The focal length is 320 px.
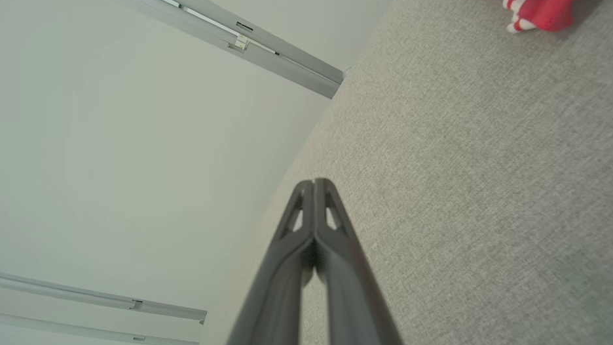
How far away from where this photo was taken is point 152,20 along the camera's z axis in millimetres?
632

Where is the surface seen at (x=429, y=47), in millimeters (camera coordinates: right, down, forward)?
(102, -103, 264)

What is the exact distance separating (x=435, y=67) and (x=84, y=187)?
94.4 cm

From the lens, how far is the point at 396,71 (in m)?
0.298

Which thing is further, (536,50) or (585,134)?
(536,50)

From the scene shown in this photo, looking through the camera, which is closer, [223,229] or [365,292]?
[365,292]

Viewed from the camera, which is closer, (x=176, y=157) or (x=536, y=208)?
(x=536, y=208)

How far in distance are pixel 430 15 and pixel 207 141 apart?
0.652 metres

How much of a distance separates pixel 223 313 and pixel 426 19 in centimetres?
50.6

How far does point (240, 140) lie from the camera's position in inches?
32.53

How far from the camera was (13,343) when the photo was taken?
2.954 feet

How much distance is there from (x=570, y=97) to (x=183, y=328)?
4.484 ft

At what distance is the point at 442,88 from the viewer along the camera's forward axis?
0.233 metres

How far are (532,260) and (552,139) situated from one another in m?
0.059

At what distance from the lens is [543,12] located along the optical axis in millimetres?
154

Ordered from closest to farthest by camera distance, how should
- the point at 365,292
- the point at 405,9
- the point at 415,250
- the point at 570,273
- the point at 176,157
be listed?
the point at 365,292 → the point at 570,273 → the point at 415,250 → the point at 405,9 → the point at 176,157

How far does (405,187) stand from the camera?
232 millimetres

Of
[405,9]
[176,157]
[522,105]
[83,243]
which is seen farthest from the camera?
[83,243]

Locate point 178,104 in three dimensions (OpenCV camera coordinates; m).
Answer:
(-0.303, -0.160, 0.750)

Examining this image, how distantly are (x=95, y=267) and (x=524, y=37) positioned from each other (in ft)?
4.215

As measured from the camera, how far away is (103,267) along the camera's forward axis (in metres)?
1.073

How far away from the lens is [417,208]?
0.215m

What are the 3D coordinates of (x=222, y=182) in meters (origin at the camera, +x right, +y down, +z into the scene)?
(-0.238, 0.028, 0.907)
